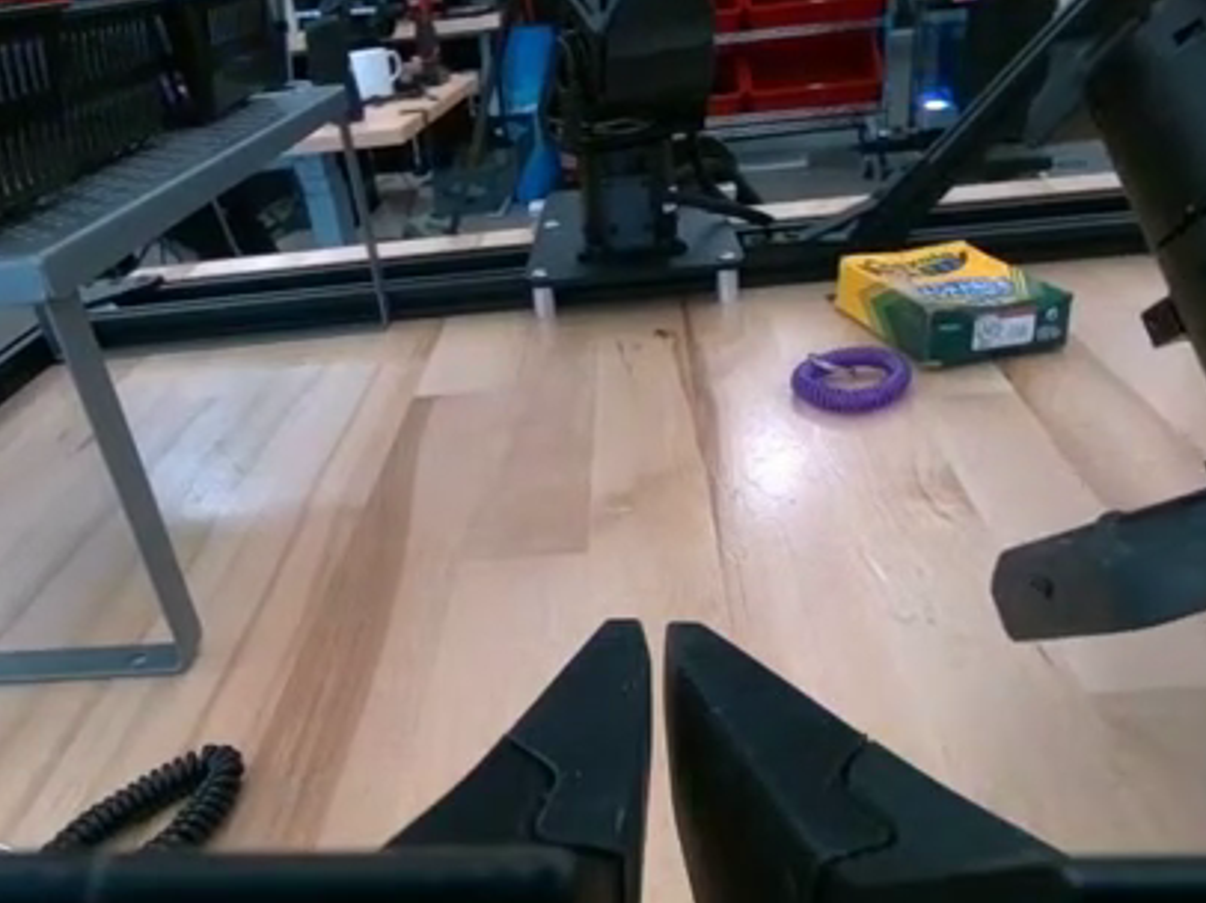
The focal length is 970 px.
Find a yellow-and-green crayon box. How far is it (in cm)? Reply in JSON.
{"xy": [949, 301], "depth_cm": 44.5}
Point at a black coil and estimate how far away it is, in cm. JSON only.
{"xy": [200, 779], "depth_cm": 26.1}
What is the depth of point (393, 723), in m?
0.279
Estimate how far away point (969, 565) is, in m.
0.314
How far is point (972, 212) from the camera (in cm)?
57.7
